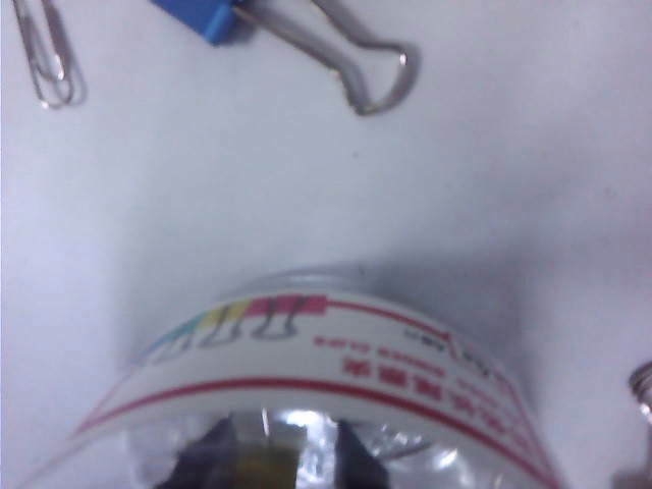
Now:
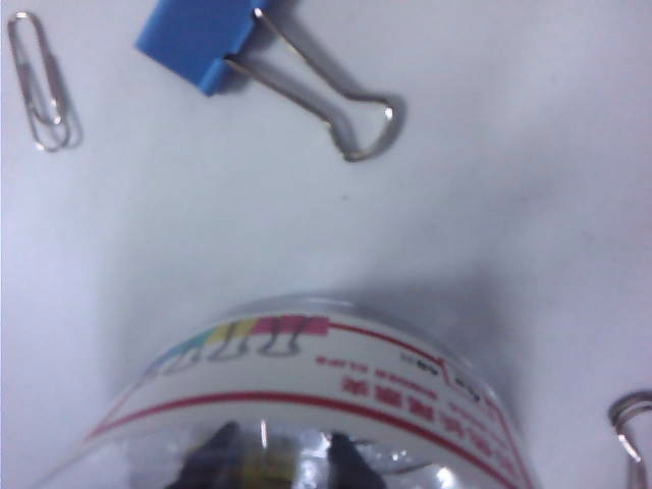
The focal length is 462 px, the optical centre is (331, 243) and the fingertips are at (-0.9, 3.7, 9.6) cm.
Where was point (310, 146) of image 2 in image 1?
[319, 100]
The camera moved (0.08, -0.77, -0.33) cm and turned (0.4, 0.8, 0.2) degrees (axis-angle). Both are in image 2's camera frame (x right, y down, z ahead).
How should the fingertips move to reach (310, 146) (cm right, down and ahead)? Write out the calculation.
Same point in image 1: (319, 100)
Lens distortion: small
Without the rotation = (319, 100) rotated by (-0.4, -0.8, -0.2) degrees = (312, 104)
Parallax in y = 104 - 146 = -42 px
Pixels from centre = 104 - 243 = -139 px
Depth = (focal length · move down - pixels from centre · move ahead) / parallax = (462 · (-0.77) - (-139) · (-0.33)) / (-42) = (-355.74 - 45.87) / (-42) = -401.61 / (-42) = 9.6 cm
Right of the camera = (x - centre x) · depth / focal length = (310 - 331) · 9.6 / 462 = -0.4 cm
Down from the camera = (y - centre y) · depth / focal length = (146 - 243) · 9.6 / 462 = -2.0 cm
From the fingertips = (right, down, depth) - fingertips = (-0.4, -2.0, 9.6) - (-0.9, 3.7, 9.6) = (0.5, -5.7, 0.0) cm
If I closed now, would that point be between the fingertips? no
